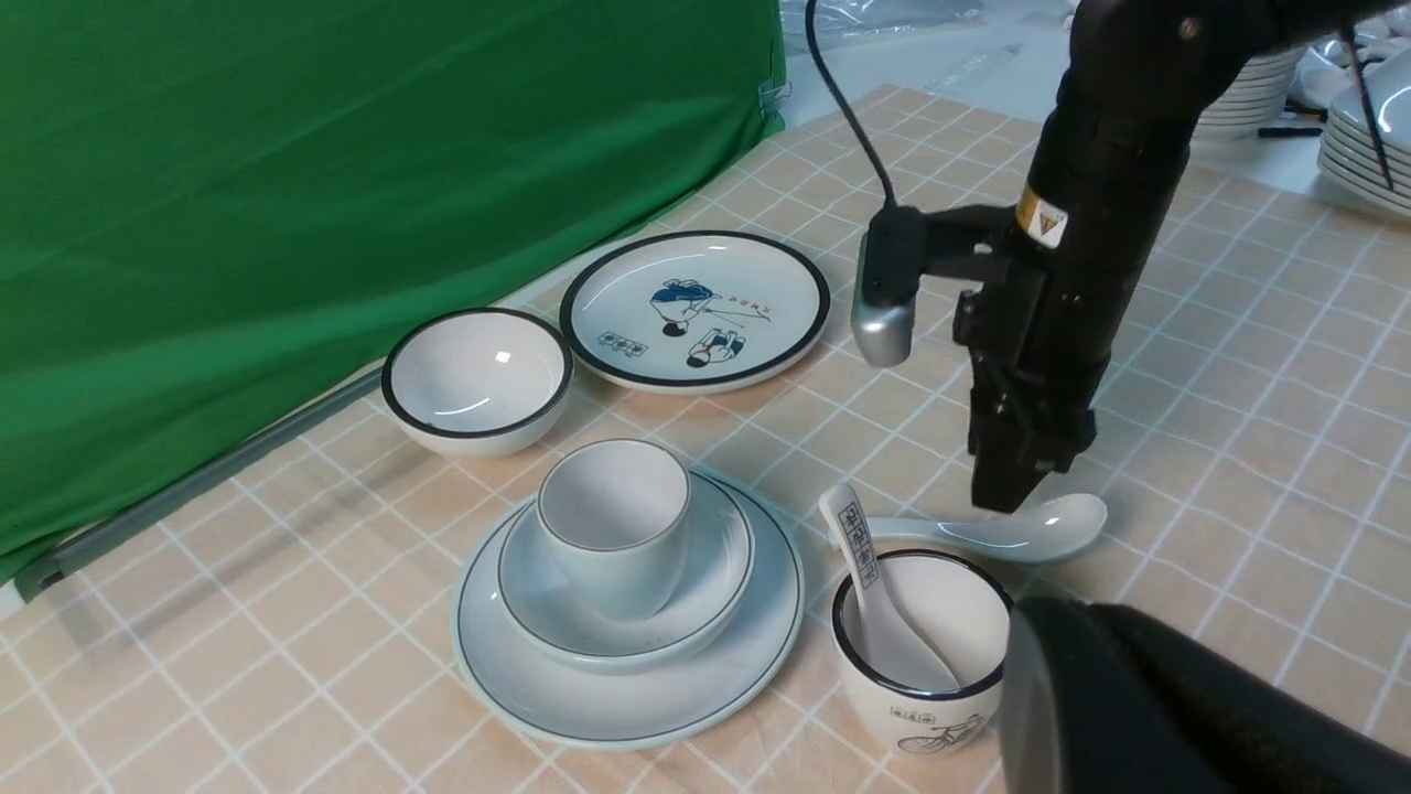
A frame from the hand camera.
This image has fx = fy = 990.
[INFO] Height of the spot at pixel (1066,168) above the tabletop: 22.8 centimetres.
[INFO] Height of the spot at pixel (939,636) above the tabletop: 4.0 centimetres.
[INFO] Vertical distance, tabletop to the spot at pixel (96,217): 16.3 centimetres.
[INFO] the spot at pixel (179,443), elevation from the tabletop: 1.8 centimetres.
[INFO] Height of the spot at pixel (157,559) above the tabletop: 0.0 centimetres.
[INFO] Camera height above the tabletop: 42.2 centimetres.
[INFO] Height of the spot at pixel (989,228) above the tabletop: 18.7 centimetres.
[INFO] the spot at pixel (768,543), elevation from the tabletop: 1.6 centimetres.
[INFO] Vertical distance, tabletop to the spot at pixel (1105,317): 16.5 centimetres.
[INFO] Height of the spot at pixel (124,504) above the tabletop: 0.0 centimetres.
